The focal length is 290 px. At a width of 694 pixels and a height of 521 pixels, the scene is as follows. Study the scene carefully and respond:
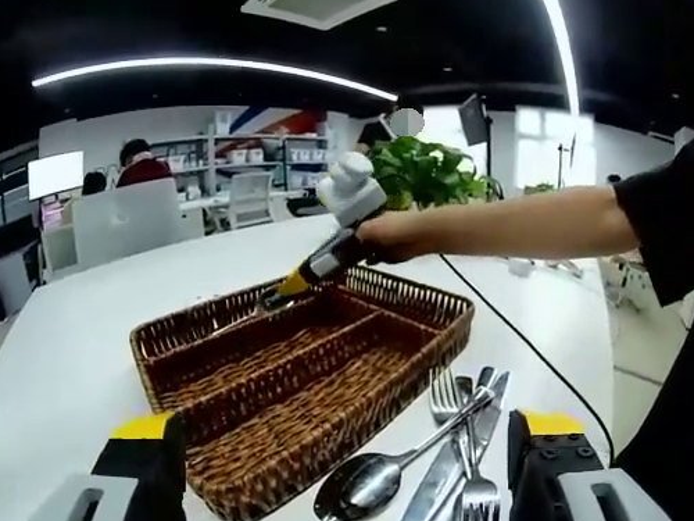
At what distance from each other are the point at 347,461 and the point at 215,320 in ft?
0.833

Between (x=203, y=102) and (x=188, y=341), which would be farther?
(x=203, y=102)

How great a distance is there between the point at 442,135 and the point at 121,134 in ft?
16.127

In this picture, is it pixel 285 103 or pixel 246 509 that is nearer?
pixel 246 509

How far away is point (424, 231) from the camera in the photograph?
0.319 meters

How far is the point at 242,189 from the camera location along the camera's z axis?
248.5 cm

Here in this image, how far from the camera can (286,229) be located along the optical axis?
40.35 inches

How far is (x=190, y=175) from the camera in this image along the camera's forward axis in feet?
12.397

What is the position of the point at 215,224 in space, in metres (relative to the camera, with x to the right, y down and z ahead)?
(-1.323, -0.391, 2.762)

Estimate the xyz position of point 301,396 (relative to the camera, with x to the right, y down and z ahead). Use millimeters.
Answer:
(-41, 125, 247)

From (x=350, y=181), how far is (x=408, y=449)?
269mm

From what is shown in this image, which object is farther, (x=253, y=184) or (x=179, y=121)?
(x=179, y=121)

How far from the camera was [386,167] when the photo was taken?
2.430ft

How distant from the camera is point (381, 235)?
1.088ft

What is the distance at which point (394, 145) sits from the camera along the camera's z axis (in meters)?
0.760

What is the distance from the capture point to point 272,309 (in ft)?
1.156

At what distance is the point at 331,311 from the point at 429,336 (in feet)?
0.472

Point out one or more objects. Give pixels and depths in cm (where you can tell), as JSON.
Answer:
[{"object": "black cable", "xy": [539, 354]}, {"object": "brown wicker basket", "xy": [419, 314]}, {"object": "knife", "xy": [436, 485], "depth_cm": 15.7}, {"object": "spoon", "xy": [367, 481], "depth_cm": 15.8}, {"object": "green plant", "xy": [426, 179], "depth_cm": 69.5}]
